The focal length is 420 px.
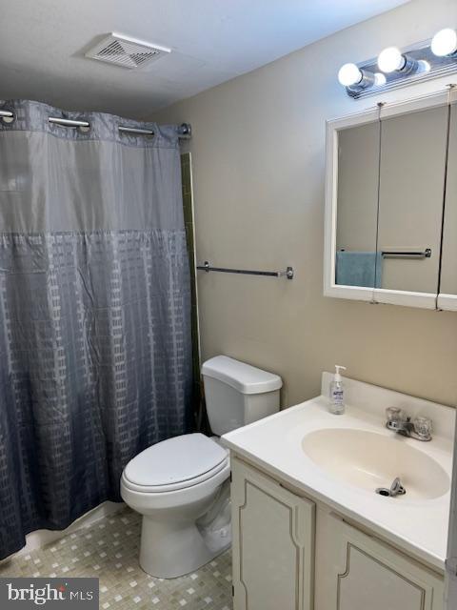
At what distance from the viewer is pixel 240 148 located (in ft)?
6.60

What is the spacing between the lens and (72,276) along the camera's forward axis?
200 centimetres

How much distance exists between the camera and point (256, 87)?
1888 millimetres

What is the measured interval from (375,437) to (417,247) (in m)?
0.66

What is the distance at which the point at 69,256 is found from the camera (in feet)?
6.49

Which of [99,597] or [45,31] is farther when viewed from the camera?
[99,597]

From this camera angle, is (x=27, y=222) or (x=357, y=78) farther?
(x=27, y=222)

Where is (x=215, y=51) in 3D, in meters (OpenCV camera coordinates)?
(-0.05, -1.02, 1.69)

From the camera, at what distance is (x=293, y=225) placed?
1.82 metres

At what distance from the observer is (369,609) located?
1.08 m

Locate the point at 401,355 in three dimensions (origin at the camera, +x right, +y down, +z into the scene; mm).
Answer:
(623, 184, 1518)

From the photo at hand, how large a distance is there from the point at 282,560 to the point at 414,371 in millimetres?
767

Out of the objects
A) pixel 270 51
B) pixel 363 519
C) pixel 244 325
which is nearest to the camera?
pixel 363 519

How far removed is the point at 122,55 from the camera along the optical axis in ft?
5.48

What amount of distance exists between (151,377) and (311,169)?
4.49 ft

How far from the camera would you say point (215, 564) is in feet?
6.41

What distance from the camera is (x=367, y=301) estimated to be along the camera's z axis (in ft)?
4.99

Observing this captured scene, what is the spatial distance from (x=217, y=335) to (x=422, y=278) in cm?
123

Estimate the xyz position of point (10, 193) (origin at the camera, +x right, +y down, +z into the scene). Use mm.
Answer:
(-941, -480, 1820)

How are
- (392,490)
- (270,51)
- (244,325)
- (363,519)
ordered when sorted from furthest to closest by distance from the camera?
(244,325), (270,51), (392,490), (363,519)

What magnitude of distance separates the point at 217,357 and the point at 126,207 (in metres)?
0.91

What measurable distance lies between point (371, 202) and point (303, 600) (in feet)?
4.23

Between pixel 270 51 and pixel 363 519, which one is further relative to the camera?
pixel 270 51
